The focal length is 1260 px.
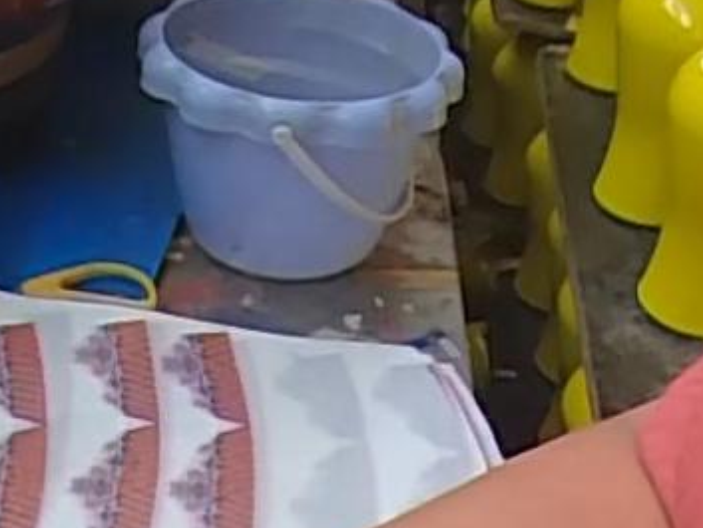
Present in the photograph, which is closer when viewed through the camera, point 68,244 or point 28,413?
point 28,413

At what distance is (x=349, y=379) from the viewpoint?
0.595 meters

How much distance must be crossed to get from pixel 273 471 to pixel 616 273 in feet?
1.260

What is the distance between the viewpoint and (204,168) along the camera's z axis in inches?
24.55

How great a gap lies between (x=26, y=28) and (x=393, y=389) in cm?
25.3

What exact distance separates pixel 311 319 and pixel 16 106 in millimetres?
195

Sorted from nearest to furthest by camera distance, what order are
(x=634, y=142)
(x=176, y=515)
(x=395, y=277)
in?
(x=176, y=515) → (x=395, y=277) → (x=634, y=142)

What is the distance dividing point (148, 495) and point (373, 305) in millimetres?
183

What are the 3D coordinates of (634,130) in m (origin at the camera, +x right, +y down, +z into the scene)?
(0.194, -0.091, 0.883)

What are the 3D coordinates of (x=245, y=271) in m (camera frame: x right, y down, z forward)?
(-0.055, 0.004, 0.660)

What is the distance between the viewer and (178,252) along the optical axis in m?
0.672

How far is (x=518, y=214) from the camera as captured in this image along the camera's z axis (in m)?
1.340

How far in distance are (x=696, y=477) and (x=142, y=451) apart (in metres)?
0.266

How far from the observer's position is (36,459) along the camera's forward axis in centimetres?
51.7

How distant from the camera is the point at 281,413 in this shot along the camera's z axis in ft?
1.878

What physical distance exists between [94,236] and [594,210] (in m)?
0.392

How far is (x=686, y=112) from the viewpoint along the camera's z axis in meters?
0.746

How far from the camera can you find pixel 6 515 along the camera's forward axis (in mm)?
490

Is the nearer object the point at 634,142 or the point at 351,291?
the point at 351,291

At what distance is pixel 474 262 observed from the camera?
1399mm

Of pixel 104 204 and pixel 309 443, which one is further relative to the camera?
pixel 104 204

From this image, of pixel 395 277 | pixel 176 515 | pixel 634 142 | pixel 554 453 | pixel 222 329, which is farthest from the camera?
pixel 634 142

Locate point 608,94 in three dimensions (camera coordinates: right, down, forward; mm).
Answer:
(221, -145, 1105)
